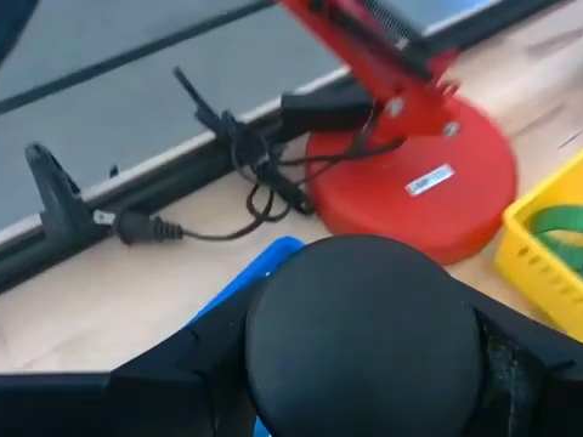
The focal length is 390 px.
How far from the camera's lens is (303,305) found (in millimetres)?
75

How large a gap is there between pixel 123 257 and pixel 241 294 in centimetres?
19.4

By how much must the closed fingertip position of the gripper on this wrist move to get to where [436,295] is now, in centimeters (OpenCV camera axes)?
(1.1, -0.5, -3.4)

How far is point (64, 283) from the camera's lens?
0.830 feet

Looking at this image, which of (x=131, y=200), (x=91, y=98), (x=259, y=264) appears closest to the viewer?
(x=259, y=264)

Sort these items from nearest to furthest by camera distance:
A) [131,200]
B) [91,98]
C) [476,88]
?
[131,200] < [476,88] < [91,98]

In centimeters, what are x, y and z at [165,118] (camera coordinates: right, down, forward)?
(-46.6, -37.3, 150.2)

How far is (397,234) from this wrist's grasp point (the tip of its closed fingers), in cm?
13.4

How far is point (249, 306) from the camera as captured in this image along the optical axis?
0.078 meters

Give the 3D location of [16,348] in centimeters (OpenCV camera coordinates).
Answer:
(-15.7, 7.5, 23.3)

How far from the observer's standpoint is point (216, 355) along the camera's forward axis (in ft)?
0.214

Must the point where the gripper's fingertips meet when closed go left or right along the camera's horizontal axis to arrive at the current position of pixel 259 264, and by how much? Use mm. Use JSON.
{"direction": "left", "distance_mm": 33}

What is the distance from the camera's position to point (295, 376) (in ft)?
0.228

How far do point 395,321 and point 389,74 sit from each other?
0.160 metres

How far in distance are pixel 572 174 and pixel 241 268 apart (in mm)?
213

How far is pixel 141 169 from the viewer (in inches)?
10.81

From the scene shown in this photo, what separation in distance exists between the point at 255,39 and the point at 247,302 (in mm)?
1829

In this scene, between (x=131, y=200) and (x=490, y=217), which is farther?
(x=131, y=200)

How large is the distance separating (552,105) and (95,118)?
61.38 inches

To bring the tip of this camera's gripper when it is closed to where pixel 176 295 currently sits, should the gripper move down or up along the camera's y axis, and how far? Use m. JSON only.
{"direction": "down", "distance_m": 0.027}

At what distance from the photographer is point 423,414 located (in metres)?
0.065

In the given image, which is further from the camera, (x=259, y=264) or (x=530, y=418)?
(x=259, y=264)

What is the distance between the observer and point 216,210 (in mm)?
273

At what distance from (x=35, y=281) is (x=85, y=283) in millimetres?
31

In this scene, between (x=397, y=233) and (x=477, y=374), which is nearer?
(x=477, y=374)

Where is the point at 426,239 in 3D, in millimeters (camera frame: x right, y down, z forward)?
(82, 13, 232)

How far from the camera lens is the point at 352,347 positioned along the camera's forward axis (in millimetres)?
71
